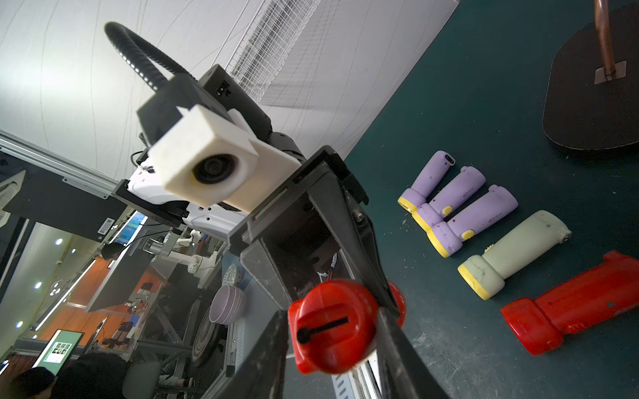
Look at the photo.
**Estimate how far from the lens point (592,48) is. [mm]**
321 mm

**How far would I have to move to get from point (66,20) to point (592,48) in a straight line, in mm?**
940 mm

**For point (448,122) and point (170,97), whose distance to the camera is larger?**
point (448,122)

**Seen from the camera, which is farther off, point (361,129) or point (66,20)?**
point (361,129)

